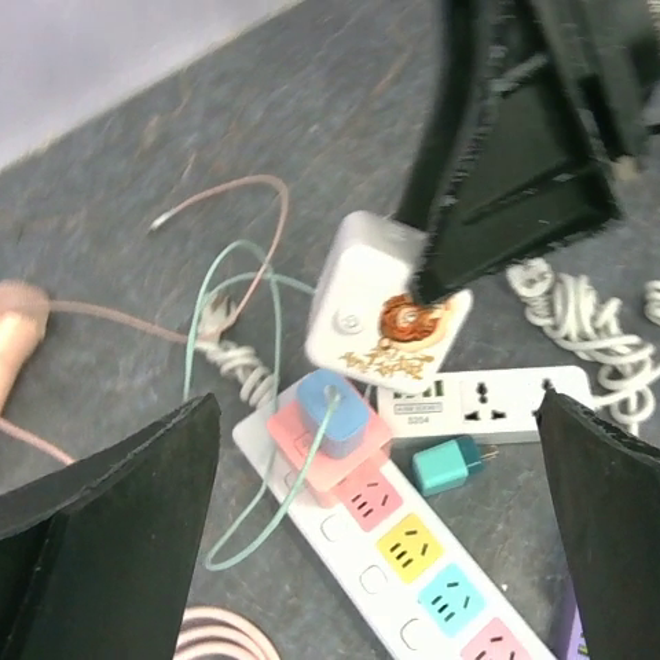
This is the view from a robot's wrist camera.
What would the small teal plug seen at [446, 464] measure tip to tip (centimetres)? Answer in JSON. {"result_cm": 5.1}
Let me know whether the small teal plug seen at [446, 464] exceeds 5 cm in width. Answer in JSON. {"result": false}
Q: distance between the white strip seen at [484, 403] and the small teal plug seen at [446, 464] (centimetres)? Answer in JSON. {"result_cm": 5.7}
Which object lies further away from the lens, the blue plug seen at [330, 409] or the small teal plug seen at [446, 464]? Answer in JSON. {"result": "small teal plug"}
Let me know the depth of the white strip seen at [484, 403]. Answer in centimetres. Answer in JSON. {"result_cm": 44.0}
